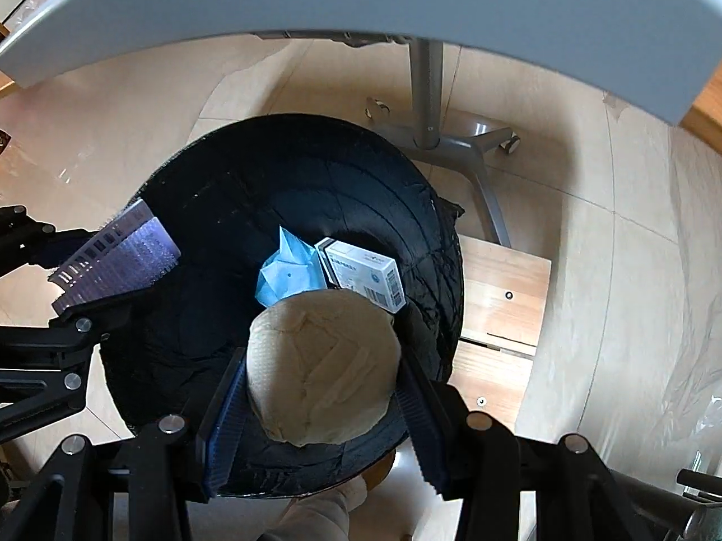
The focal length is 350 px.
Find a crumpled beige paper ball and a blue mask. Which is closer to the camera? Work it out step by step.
Crumpled beige paper ball: pixel (323, 369), depth ≈ 10.1 cm
Blue mask: pixel (287, 268), depth ≈ 30.3 cm
Compare the depths: 10.1 < 30.3
Answer: crumpled beige paper ball
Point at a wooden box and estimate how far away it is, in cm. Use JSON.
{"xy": [505, 302], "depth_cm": 36.4}
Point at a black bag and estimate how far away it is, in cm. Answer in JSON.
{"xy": [231, 212], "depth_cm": 28.0}
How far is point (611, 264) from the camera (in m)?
0.700
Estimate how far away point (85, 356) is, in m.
0.113
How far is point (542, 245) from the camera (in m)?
0.765
